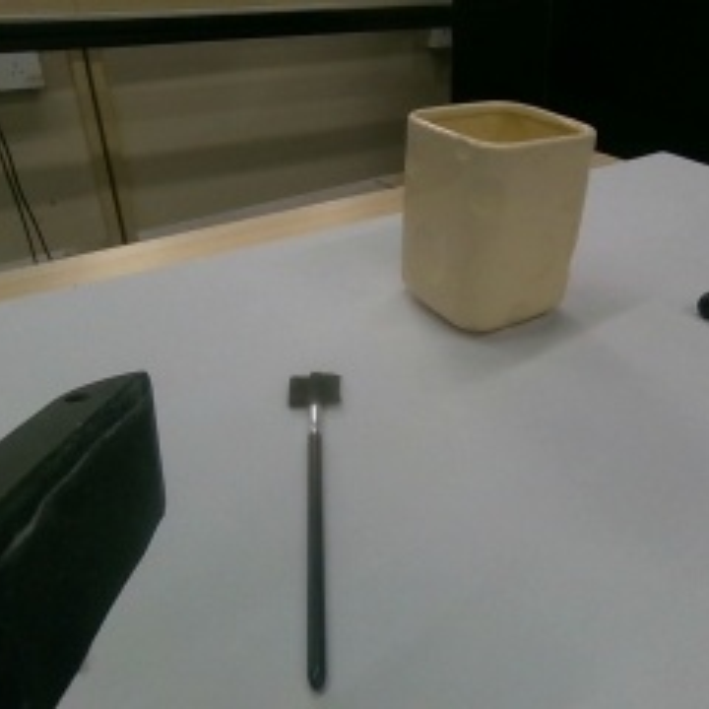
[request] Which way sideways should the cup move so that it sits halfway across the photo horizontally?
[reply] left
[request] Assess: is the cup too wide for a finger spread of 20 centimetres? Yes or no?
[reply] no
